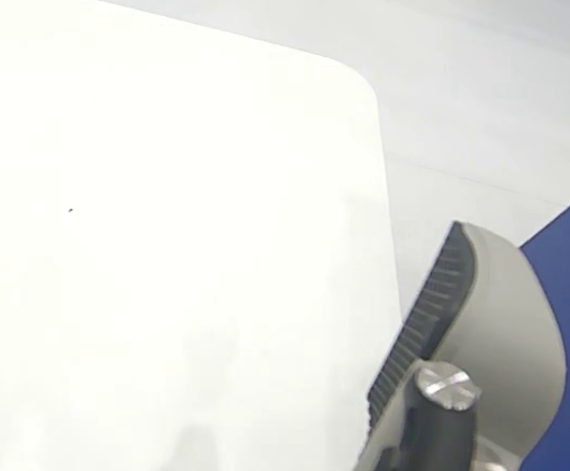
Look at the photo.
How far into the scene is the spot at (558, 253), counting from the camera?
13.6 inches
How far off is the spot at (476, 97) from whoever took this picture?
78.0 inches
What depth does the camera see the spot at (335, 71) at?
20.5 inches
